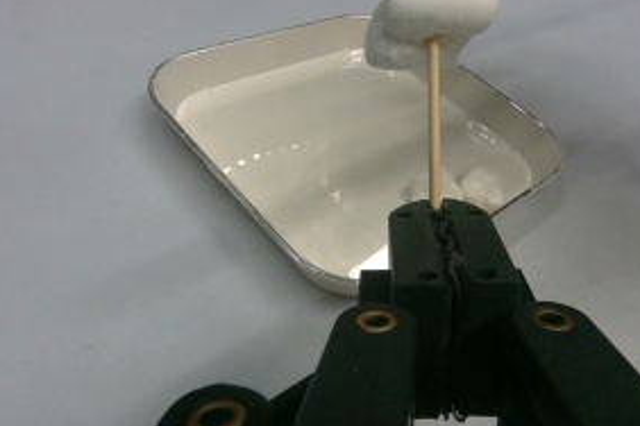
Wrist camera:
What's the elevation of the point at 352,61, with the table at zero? roughly 0.0 centimeters
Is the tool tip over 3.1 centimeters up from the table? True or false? true
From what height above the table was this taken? roughly 15.2 centimeters
